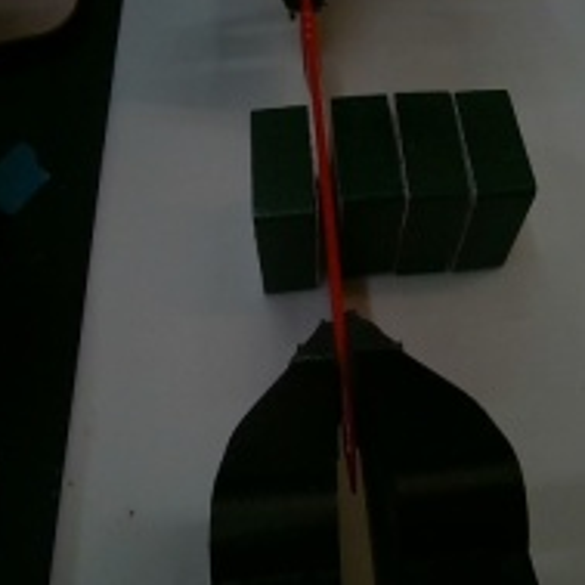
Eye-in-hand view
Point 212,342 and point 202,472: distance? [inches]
1.5 inches

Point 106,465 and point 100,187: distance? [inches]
3.8 inches

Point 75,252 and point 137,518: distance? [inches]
3.6 inches

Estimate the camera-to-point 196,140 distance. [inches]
9.1 inches

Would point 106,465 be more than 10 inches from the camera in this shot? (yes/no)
No

